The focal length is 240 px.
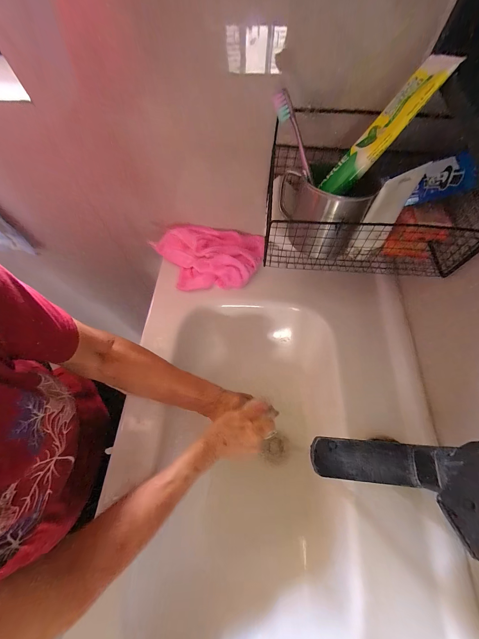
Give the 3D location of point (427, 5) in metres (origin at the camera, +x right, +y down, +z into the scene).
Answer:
(0.192, -0.319, 0.255)

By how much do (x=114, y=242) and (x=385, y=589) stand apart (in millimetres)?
791

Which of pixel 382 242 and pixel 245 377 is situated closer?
pixel 382 242

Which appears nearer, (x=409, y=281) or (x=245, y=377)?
(x=409, y=281)

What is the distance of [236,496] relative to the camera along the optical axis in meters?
0.427

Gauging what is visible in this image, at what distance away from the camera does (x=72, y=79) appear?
327mm

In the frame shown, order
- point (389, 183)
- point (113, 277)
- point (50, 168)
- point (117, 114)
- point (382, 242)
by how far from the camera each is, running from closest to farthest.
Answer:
point (389, 183), point (382, 242), point (117, 114), point (50, 168), point (113, 277)

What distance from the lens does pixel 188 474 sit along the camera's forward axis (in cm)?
30.9

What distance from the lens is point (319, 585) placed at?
0.322m

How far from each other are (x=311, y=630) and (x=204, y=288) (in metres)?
0.527

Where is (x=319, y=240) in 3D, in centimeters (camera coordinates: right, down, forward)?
(10.5, -10.2, 31.3)

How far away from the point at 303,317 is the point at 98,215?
49.2 centimetres

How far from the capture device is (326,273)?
1.432 ft

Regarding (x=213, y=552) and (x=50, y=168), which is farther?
(x=50, y=168)

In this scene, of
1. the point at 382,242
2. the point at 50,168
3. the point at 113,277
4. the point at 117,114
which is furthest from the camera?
the point at 113,277

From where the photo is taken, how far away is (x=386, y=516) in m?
0.338

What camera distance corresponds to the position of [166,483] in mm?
300

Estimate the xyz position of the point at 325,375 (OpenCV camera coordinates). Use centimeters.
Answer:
(17.6, 11.5, 47.7)

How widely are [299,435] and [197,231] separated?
46.1 cm

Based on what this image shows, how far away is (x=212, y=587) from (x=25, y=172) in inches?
30.19

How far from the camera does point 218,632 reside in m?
0.296

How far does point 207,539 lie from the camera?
1.254 feet

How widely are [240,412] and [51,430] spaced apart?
238 millimetres
